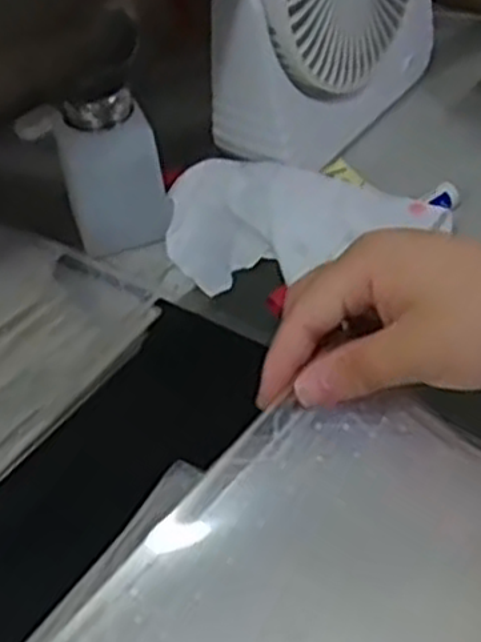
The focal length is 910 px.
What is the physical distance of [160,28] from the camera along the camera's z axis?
79.0 centimetres

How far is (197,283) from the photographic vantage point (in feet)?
1.71

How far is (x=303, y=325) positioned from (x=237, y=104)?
21.4 cm

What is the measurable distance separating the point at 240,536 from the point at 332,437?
6.0 centimetres

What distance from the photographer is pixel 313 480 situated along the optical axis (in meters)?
0.38

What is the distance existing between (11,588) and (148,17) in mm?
477

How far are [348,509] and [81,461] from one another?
289 millimetres

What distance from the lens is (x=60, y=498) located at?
620mm

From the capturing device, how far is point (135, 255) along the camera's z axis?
540 millimetres

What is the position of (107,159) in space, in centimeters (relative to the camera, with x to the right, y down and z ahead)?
(-7.6, -9.3, 51.5)

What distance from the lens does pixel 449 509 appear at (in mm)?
379

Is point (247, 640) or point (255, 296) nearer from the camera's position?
point (247, 640)

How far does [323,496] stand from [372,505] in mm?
21

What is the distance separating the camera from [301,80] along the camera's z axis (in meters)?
0.54

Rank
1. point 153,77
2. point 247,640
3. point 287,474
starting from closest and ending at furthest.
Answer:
point 247,640 → point 287,474 → point 153,77

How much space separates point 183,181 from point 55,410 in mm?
196

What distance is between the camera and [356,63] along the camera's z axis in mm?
572

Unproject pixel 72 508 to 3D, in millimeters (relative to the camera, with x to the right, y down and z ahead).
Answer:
(-111, 123, 619)

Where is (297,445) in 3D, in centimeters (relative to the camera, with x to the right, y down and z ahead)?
(2.4, 5.2, 38.7)

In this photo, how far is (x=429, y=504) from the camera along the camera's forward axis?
0.38 meters

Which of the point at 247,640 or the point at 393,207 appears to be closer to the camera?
the point at 247,640

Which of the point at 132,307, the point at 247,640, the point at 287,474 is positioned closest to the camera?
the point at 247,640

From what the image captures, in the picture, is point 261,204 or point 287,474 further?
point 261,204
